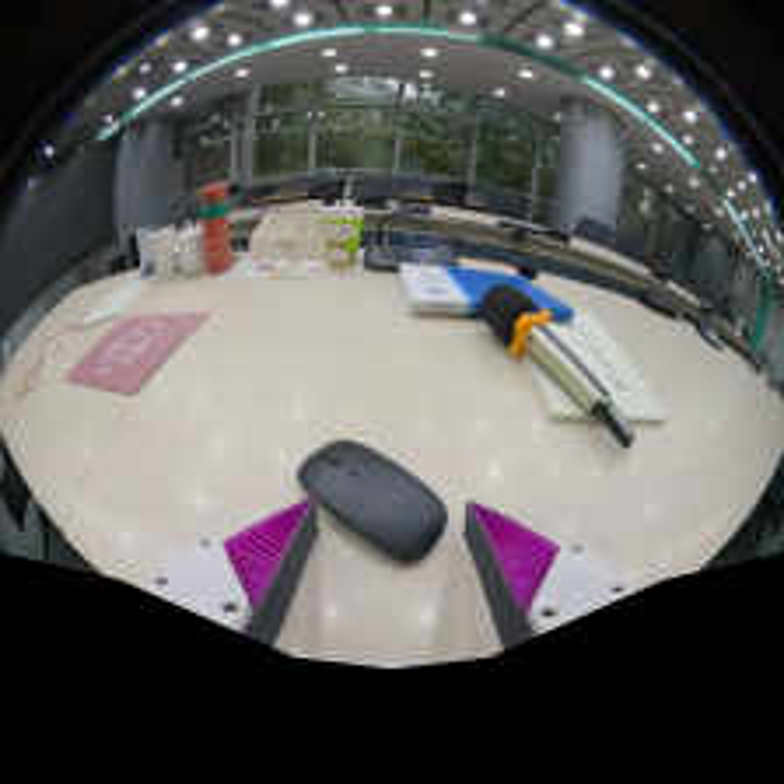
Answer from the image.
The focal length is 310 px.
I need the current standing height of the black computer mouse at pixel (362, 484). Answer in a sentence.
The black computer mouse at pixel (362, 484) stands 2.5 centimeters high.
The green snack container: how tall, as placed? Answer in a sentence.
The green snack container stands 13.2 centimeters high.
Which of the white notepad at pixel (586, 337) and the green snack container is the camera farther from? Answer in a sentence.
Of the two, the white notepad at pixel (586, 337) and the green snack container, the farther is the green snack container.
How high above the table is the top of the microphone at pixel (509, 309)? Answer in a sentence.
Measured up from the table, the highest point of the microphone at pixel (509, 309) is at 6.9 centimeters.
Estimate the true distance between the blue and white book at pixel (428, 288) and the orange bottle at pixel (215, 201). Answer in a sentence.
The actual distance between the blue and white book at pixel (428, 288) and the orange bottle at pixel (215, 201) is close to 52.5 centimeters.
